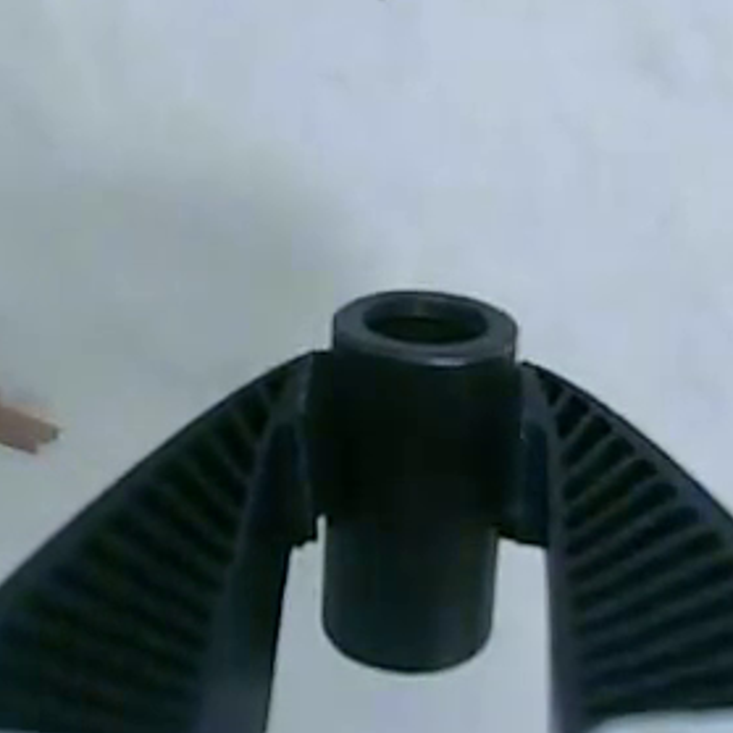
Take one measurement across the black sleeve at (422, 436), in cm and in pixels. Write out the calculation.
Actual size ≈ 4.1 cm
Edges: (422, 292), (422, 673)
Size in pixels = 673 - 292 = 381 px
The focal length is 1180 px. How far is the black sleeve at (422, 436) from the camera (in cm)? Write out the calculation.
Distance from the camera = focal length * actual size / size in pixels = 1180 * 4.1 / 381 = 12.7 cm
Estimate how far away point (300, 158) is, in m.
0.163
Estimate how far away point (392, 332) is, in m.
0.133
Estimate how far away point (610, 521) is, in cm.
10.4
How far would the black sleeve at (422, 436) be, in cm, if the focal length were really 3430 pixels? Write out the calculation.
Distance from the camera = focal length * actual size / size in pixels = 3430 * 4.1 / 381 = 36.9 cm
